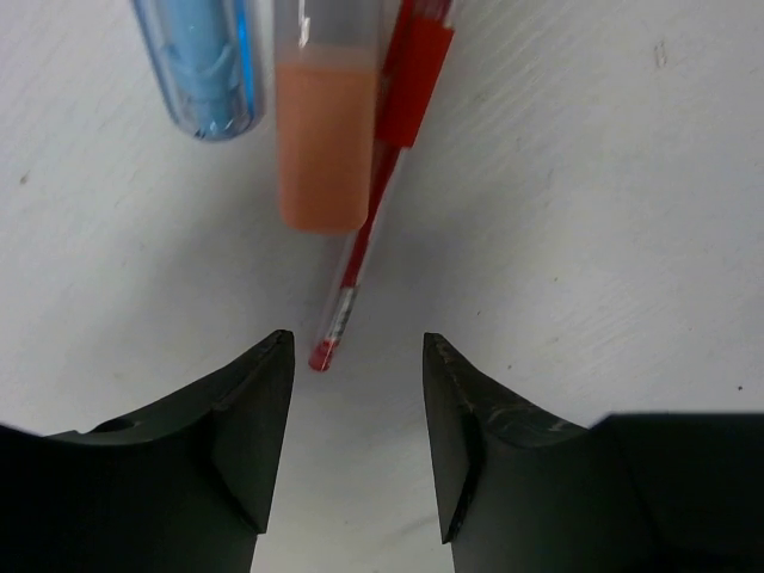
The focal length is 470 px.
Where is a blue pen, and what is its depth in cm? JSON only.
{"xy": [199, 41], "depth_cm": 10.3}
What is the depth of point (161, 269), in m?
0.147
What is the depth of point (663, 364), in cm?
19.4
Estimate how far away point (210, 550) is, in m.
0.079
